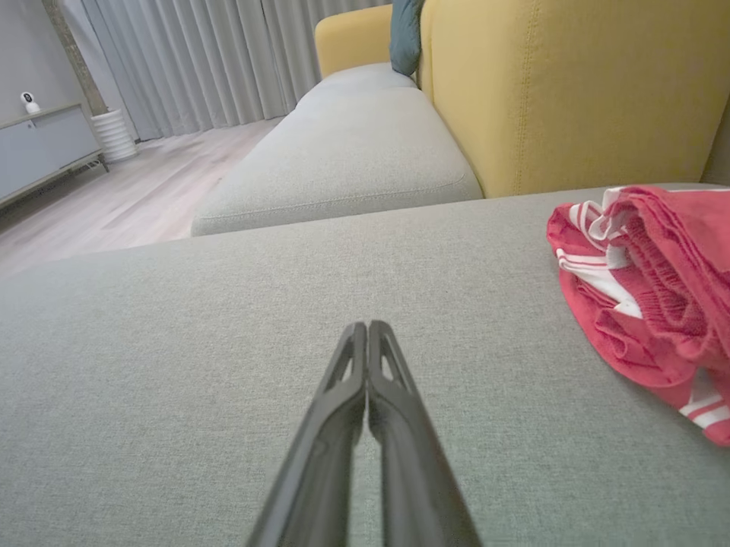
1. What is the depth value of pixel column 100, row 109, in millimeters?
Approximately 3065 mm
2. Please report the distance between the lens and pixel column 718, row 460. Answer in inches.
Approximately 7.0 in
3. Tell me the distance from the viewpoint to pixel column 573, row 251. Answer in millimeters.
Approximately 298 mm
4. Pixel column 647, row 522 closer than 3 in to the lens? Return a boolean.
False
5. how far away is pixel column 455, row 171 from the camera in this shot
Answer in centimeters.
Approximately 70.0 cm
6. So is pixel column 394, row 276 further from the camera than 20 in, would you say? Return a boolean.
False
